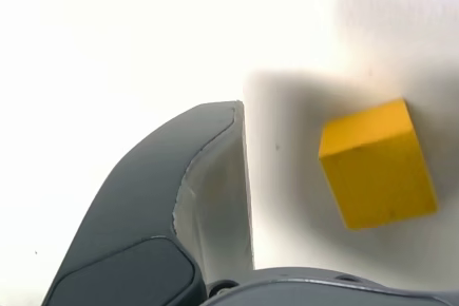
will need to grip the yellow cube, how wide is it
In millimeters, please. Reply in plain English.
41 mm, roughly.
